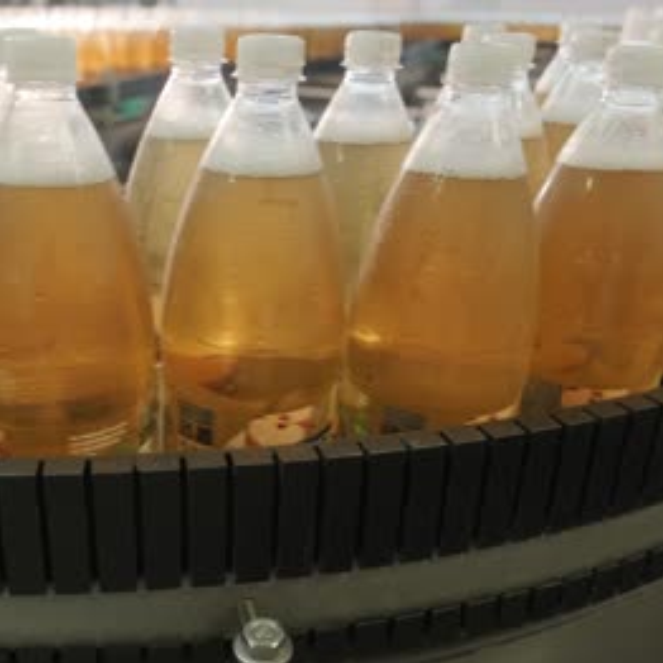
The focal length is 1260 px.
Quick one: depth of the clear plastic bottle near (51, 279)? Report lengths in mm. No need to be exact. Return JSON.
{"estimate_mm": 545}
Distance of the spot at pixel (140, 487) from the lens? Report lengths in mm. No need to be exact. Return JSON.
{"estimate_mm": 489}
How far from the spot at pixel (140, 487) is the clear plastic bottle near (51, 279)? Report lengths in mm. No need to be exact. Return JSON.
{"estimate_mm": 109}
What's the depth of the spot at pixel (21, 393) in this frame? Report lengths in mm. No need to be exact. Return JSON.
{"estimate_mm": 549}
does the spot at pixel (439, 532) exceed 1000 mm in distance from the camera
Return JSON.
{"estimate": false}
